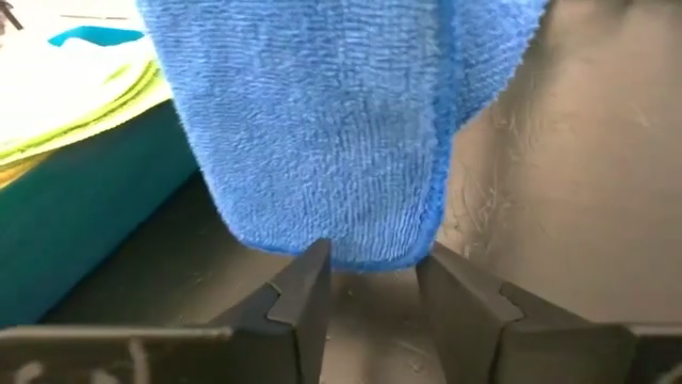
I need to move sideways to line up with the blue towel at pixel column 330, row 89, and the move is 1.3 cm to the left.
